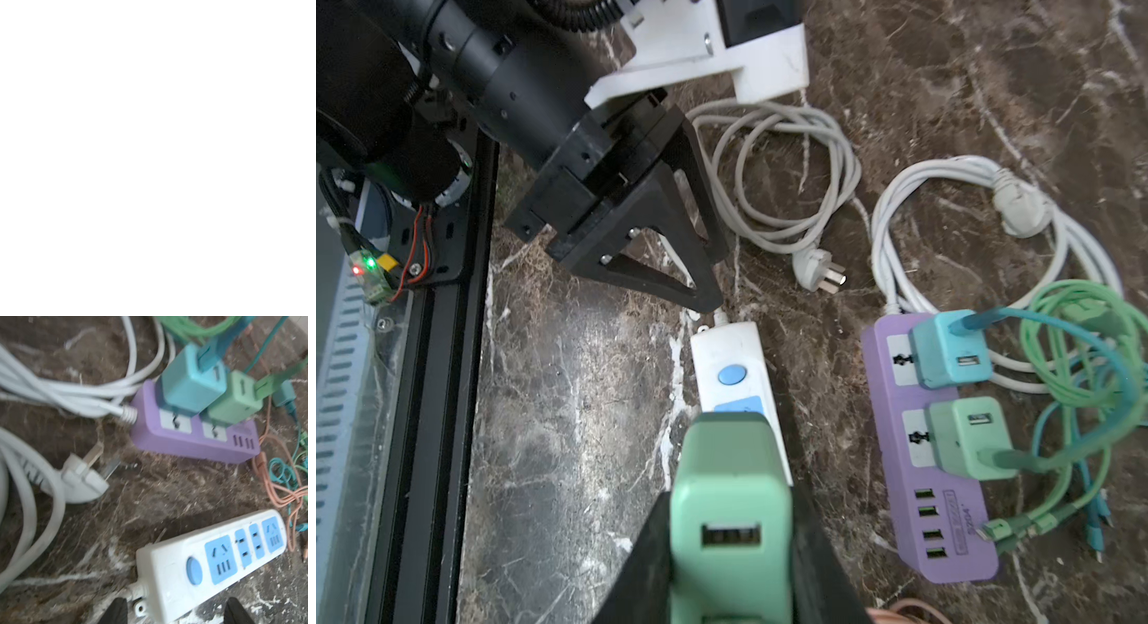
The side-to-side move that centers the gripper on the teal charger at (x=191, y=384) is 0.015 metres to the right.
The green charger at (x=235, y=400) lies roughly 0.154 metres from the fingertips.
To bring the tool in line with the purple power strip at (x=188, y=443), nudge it right.
